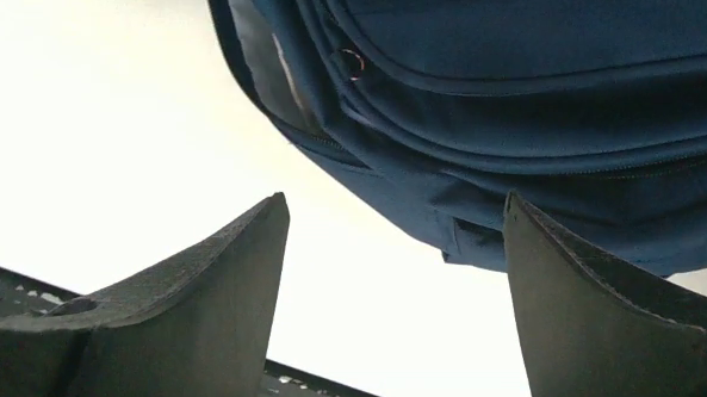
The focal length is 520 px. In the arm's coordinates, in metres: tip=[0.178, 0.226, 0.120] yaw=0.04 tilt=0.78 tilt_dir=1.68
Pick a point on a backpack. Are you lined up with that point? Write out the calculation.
Backpack: at (597, 37)
Spot straight below the gripper: (404, 180)
Offset right in the image: about 0.066 m
Offset up in the image: about 0.052 m
Image right, in the arm's axes = (cos(yaw), sin(yaw)) = (cos(0.04), sin(0.04)) = (0.999, 0.040)
Image up, in the arm's axes = (-sin(yaw), cos(yaw)) = (-0.040, 0.999)
Move = offset right * image right + offset up * image up = 0.066 * (0.999, 0.040) + 0.052 * (-0.040, 0.999) = (0.064, 0.055) m
Goal = tip + move = (0.178, 0.226) + (0.064, 0.055) = (0.242, 0.281) m
Length of the move = sqrt(0.064^2 + 0.055^2) = 0.084 m
Lined up (within 0.02 m)? 0.084 >= 0.02, so no
